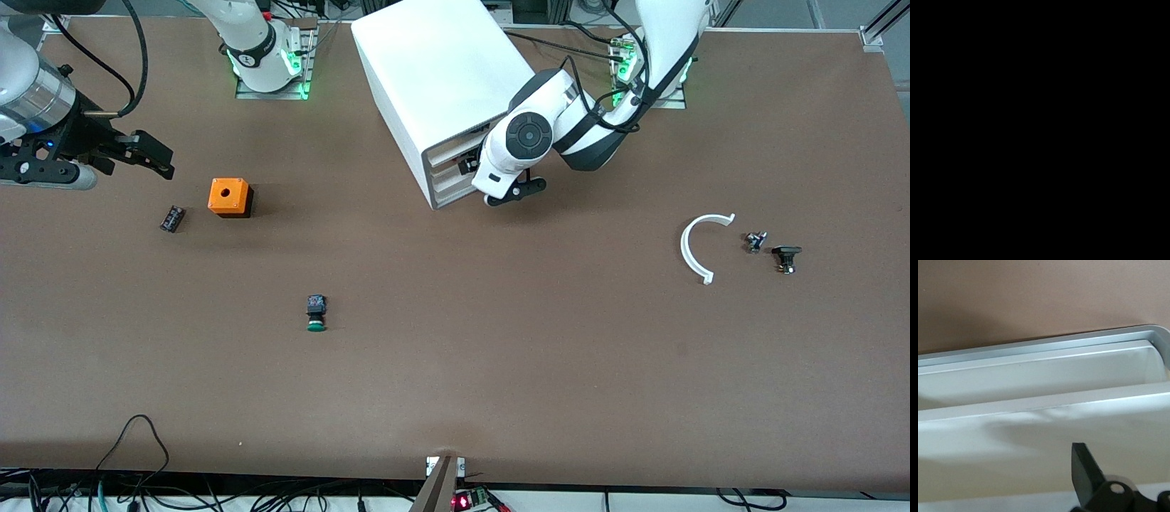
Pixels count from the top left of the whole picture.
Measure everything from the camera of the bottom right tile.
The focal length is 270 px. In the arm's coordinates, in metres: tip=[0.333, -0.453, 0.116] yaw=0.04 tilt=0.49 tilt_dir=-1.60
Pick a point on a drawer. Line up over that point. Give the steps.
Drawer: at (1021, 426)
Where the gripper would land: (995, 417)
Offset right in the picture: about 0.019 m
Offset up in the picture: about -0.007 m
Picture right, in the arm's axes = (cos(yaw), sin(yaw)) = (cos(0.04), sin(0.04)) = (0.999, 0.040)
Picture up, in the arm's axes = (-sin(yaw), cos(yaw)) = (-0.040, 0.999)
Move = offset right * picture right + offset up * picture up = 0.019 * (0.999, 0.040) + (-0.007) * (-0.040, 0.999) = (0.019, -0.006) m
New position = tip + move = (0.333, -0.453) + (0.019, -0.006) = (0.352, -0.459) m
Distance to move = sqrt(0.019^2 + (-0.006)^2) = 0.01992 m
Lined up before the move (within 0.02 m)? 0.01992 < 0.02, so yes
